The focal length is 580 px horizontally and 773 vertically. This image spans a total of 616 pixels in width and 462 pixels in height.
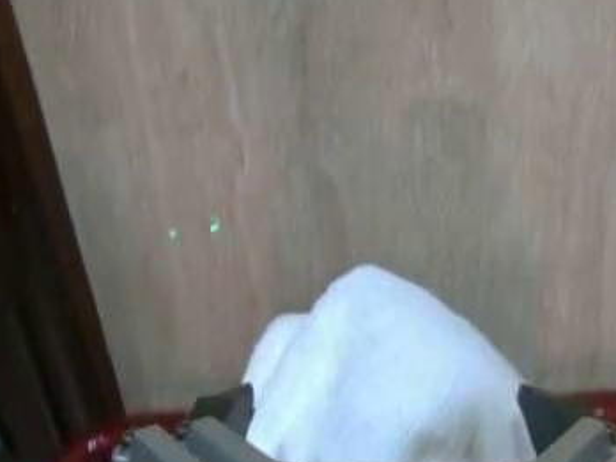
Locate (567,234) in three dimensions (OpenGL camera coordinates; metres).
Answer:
(0.145, -0.001, -0.309)

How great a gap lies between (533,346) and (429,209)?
10.0cm

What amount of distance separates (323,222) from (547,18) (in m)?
0.141

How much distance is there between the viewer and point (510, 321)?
338mm

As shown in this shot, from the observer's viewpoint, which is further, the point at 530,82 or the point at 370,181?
the point at 370,181

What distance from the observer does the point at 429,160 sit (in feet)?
0.982

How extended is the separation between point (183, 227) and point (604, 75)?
9.16 inches

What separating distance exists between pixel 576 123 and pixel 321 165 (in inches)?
5.23

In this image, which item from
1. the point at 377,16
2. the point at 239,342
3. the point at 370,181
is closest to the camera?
the point at 377,16

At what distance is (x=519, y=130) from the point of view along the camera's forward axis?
28.7cm

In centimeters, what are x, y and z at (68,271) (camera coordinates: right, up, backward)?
(-13.7, -1.7, -34.3)

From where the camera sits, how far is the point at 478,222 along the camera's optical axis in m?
0.312

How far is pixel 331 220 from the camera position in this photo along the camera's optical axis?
1.054 feet

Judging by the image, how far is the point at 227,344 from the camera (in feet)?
1.207

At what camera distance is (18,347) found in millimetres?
360

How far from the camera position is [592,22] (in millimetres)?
260

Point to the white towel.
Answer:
(379,346)

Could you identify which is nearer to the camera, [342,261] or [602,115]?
[602,115]
